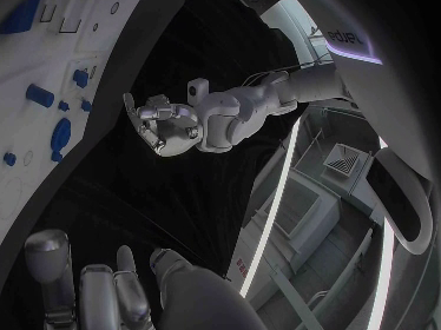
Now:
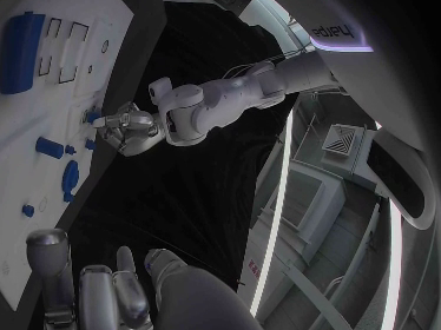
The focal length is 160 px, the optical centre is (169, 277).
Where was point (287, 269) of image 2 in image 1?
[274, 273]
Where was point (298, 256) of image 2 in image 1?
[287, 263]
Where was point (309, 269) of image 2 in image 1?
[295, 277]
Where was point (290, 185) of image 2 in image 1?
[287, 193]
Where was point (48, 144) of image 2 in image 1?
[40, 92]
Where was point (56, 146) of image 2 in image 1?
[46, 94]
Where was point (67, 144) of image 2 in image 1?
[61, 99]
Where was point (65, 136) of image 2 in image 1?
[60, 90]
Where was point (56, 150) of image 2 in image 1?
[45, 98]
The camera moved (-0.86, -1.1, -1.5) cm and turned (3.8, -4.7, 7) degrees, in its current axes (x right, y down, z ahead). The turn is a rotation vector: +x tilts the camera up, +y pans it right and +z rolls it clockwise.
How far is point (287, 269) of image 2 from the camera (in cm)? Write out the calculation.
In image 1: (274, 273)
Lens distortion: too large to triangulate
Depth ≈ 193.2 cm
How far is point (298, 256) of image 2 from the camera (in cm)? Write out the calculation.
In image 1: (287, 263)
Lens distortion: too large to triangulate
Depth ≈ 189.8 cm
